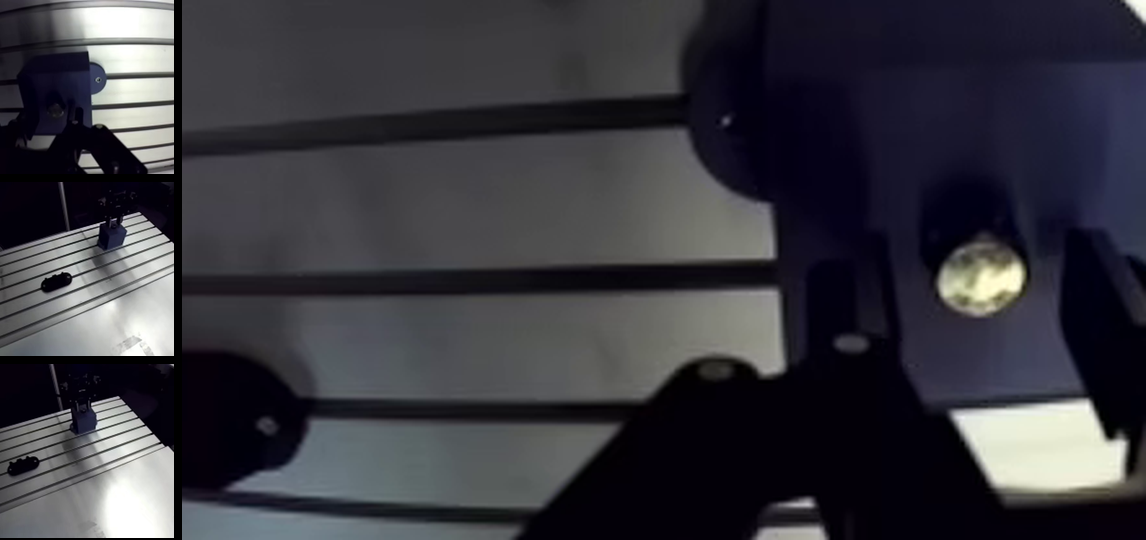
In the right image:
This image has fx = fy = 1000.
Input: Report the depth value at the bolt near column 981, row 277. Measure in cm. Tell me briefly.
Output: 17.9 cm or so.
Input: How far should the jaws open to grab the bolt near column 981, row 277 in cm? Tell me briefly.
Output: Looks like 1.6 cm.
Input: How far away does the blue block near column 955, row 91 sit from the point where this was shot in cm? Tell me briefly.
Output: Roughly 17.0 cm.
